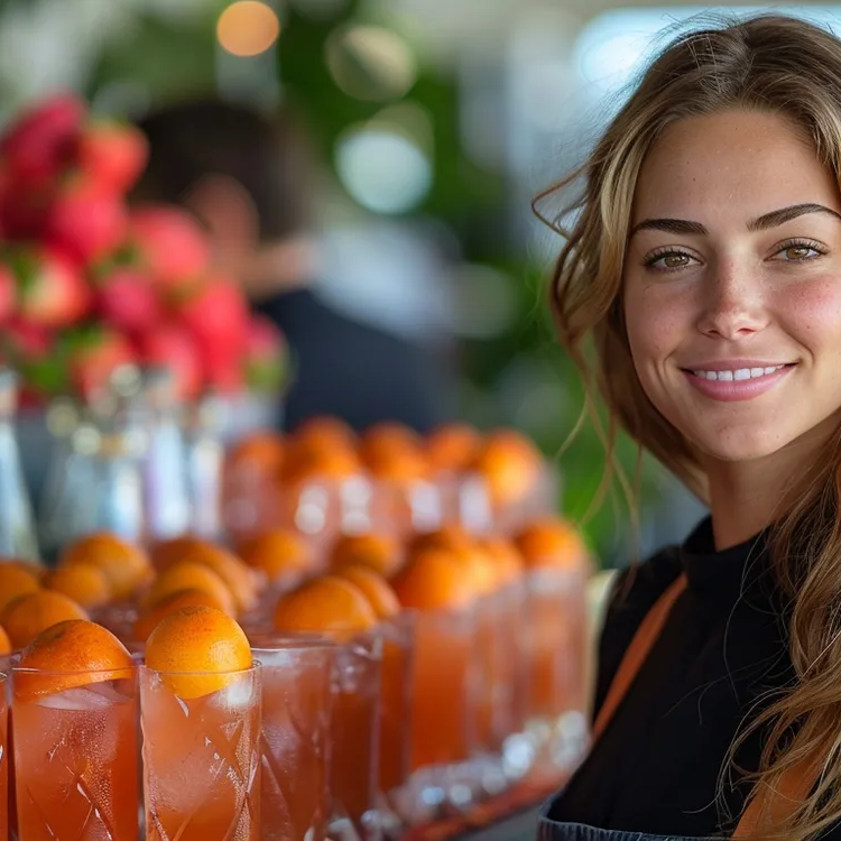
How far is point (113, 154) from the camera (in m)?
2.60
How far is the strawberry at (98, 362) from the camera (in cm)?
245.3
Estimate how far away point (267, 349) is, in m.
2.95
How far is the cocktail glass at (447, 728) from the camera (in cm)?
170.8
